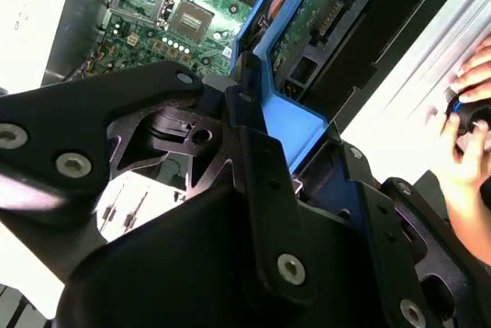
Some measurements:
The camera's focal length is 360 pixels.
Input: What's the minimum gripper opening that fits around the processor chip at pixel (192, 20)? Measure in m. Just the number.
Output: 0.043
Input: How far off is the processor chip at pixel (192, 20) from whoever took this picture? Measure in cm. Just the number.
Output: 43.5
